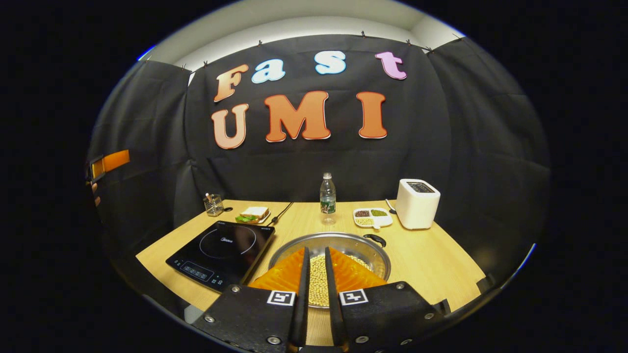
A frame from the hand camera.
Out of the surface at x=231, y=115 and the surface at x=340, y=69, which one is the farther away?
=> The surface at x=231, y=115.
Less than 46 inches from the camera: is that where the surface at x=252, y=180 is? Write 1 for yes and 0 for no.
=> 1
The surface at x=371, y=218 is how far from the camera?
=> 23.1 inches.
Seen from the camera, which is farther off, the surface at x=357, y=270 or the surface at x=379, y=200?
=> The surface at x=379, y=200.
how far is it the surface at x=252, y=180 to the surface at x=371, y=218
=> 28.1 inches.
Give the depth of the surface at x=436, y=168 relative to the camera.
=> 30.0 inches.
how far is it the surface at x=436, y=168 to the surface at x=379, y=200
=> 17.9 inches.
